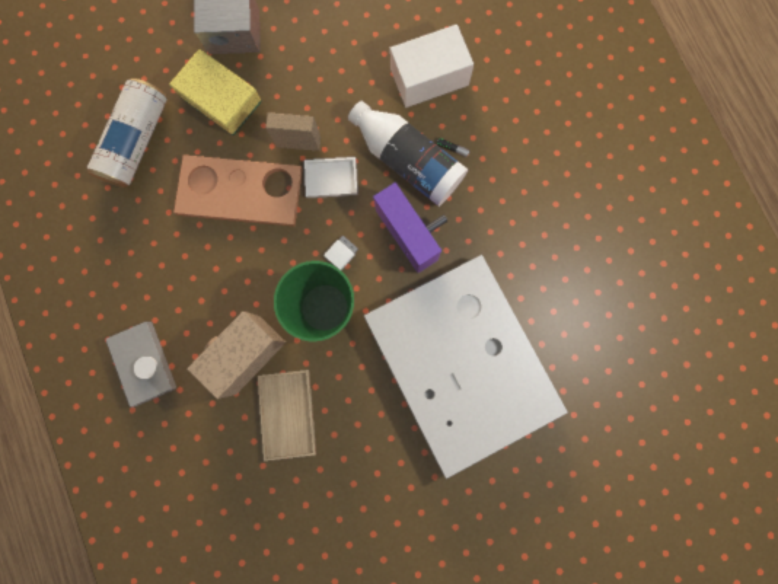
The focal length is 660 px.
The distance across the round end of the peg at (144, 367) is 3 cm.
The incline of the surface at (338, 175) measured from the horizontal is 0°.
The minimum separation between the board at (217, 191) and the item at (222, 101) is 4 cm.
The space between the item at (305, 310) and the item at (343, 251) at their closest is 2 cm.
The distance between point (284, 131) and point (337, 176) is 10 cm.
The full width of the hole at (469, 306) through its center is 3 cm.
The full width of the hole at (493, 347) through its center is 2 cm.
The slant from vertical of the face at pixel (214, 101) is 90°.
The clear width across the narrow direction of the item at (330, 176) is 4 cm.
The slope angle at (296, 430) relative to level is 0°.
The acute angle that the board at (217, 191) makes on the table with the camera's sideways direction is 6°.
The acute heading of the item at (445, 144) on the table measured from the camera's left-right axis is 24°.
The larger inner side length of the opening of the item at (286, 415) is 10 cm.
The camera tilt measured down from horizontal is 84°.
